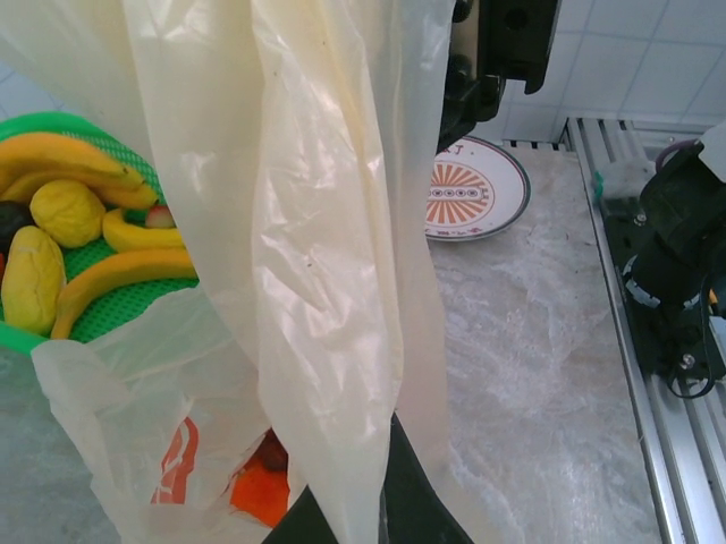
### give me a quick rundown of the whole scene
A translucent plastic bag hangs in front of the camera over a marbled light countertop, with something orange-red visible in its lower part. A green basket of yellow and orange fruit or vegetable shapes is on the left, and a white plate with an orange sunburst design sits behind the bag. On the right there's black robot hardware mounted on metal rails, with a white tiled wall at the back.

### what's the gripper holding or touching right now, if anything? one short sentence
The black gripper fingers are pinching a translucent whitish plastic bag.

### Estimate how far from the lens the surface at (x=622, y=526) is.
Approximately 322 millimetres.

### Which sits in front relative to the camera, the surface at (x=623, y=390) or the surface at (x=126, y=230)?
The surface at (x=623, y=390).

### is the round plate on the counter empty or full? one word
Empty

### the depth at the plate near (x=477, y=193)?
Approximately 545 millimetres.

